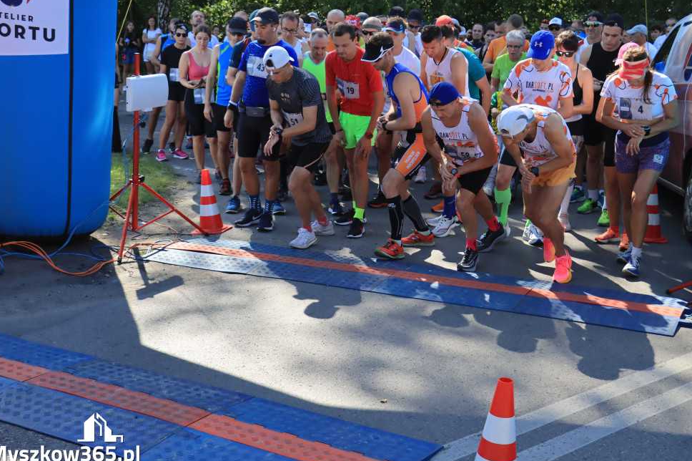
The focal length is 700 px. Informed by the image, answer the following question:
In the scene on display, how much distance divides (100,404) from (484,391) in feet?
6.80

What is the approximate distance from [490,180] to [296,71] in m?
2.85

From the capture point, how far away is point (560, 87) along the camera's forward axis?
21.2 ft

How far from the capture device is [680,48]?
7.45 m

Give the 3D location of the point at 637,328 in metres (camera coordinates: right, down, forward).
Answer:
(1.98, 0.67, 4.75)

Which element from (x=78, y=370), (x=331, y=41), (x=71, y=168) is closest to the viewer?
(x=78, y=370)

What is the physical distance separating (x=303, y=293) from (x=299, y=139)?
1.78 m

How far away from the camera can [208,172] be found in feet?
22.6

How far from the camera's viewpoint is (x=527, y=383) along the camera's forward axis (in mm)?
4004

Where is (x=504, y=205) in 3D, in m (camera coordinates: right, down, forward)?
(1.55, -0.25, 6.83)

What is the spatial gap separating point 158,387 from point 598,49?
620cm

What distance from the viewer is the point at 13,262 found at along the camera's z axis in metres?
5.89

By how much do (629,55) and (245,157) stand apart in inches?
144

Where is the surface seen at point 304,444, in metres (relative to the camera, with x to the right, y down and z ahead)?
(-0.20, 1.02, 3.35)

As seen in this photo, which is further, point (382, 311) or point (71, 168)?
point (71, 168)

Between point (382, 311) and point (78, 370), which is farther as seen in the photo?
point (382, 311)

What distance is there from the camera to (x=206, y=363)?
4.27 metres

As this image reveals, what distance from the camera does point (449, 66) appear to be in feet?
24.0

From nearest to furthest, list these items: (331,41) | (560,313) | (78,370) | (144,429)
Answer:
(144,429)
(78,370)
(560,313)
(331,41)

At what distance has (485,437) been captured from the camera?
2.82 m

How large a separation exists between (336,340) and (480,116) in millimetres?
2186

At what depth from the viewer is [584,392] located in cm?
390

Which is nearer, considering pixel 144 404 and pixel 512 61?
pixel 144 404
